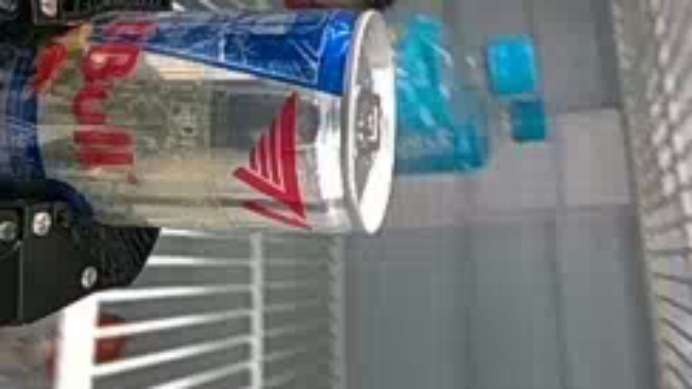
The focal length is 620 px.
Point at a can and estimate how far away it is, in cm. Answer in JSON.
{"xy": [202, 120], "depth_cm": 13.0}
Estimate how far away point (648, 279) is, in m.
0.510
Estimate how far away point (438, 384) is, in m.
0.549
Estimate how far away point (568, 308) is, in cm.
53.3
